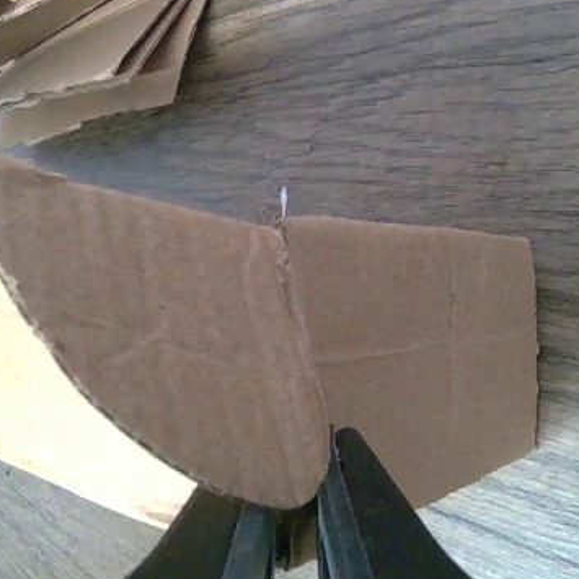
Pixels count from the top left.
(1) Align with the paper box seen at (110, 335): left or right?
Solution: left
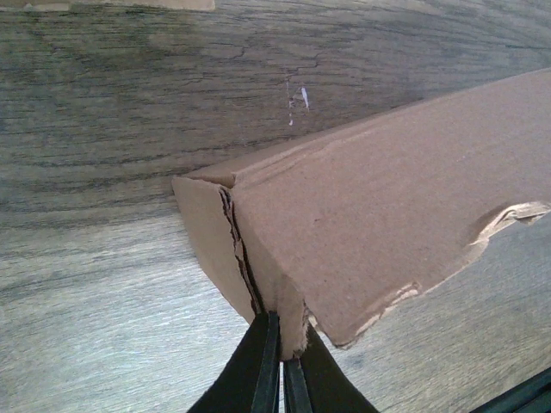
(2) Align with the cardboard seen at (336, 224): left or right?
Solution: right
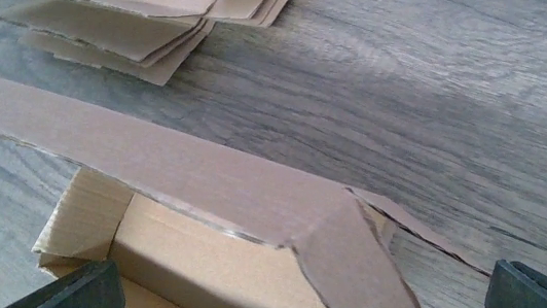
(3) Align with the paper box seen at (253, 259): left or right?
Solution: left
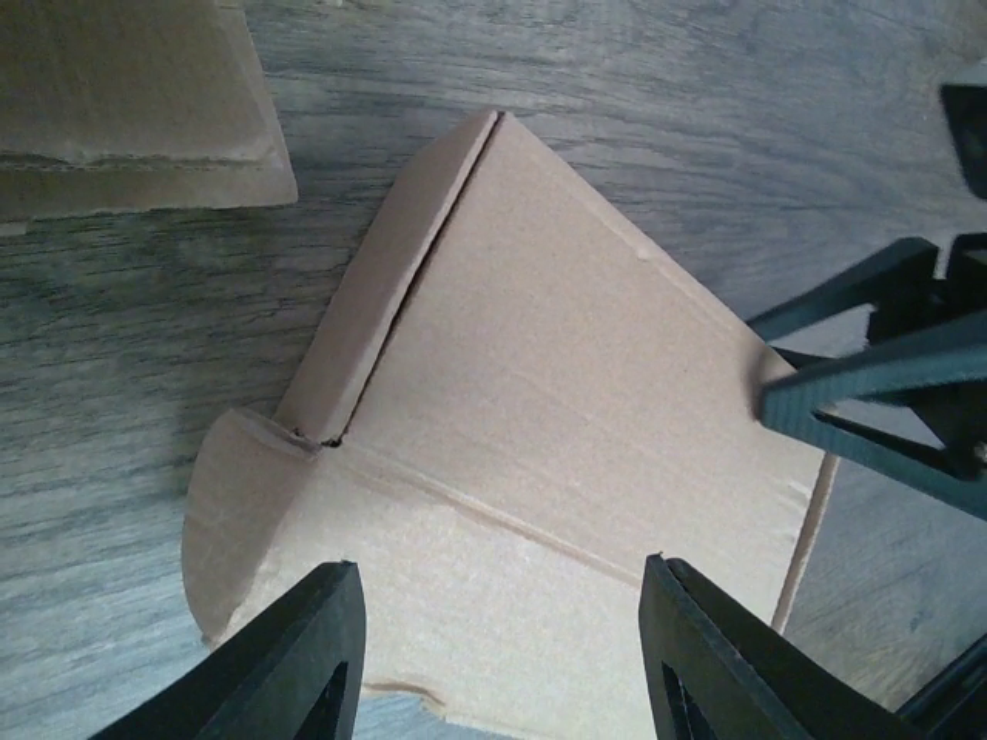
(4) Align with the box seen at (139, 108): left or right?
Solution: left
